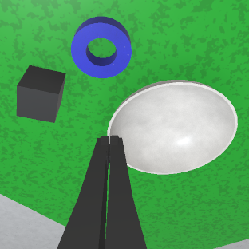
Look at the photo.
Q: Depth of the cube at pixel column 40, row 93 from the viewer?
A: 243 mm.
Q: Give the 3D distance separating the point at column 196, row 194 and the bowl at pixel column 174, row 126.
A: 190 mm.
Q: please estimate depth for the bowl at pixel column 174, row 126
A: 333 mm.
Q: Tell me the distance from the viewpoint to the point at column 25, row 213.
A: 2350 mm.
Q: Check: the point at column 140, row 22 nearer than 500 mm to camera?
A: Yes.
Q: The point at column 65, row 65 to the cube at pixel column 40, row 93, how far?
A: 48 mm.
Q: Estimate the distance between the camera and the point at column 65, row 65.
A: 267 mm.
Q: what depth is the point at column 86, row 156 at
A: 380 mm.
